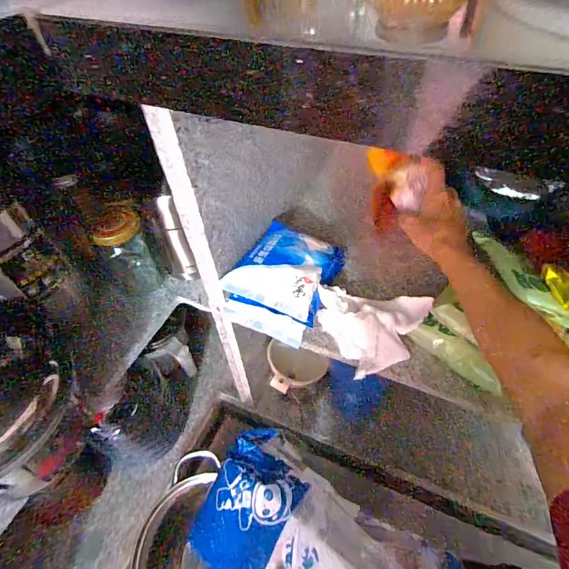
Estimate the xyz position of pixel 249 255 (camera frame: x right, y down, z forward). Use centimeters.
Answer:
(-4.8, -4.1, 49.7)

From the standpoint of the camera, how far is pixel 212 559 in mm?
327

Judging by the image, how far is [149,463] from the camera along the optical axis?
0.735m

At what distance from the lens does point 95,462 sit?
66.8cm

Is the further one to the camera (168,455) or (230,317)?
(168,455)

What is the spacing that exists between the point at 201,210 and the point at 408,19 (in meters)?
0.394

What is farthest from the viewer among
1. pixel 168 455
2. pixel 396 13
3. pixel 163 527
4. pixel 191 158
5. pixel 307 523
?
pixel 168 455

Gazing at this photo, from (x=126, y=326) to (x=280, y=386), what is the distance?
1.021 feet

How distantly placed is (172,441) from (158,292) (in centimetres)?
38.9

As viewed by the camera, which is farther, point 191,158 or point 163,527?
point 163,527

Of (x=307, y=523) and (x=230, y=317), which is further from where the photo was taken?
(x=230, y=317)

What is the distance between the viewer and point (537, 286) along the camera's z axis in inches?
17.10

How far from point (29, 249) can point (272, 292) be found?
0.297m

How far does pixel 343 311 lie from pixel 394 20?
407 mm

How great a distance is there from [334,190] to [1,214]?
504 mm

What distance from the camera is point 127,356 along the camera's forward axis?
1.666ft

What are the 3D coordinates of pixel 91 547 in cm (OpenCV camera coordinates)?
(-34.4, 46.9, 64.1)

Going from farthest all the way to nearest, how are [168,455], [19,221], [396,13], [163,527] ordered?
1. [168,455]
2. [163,527]
3. [396,13]
4. [19,221]

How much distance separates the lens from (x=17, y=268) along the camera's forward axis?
1.388ft

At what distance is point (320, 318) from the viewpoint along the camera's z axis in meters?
0.508

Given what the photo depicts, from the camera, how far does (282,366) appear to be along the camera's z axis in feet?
2.521

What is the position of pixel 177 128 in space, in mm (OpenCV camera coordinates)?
(-94, -138, 318)

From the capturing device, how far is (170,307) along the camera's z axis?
55.2cm
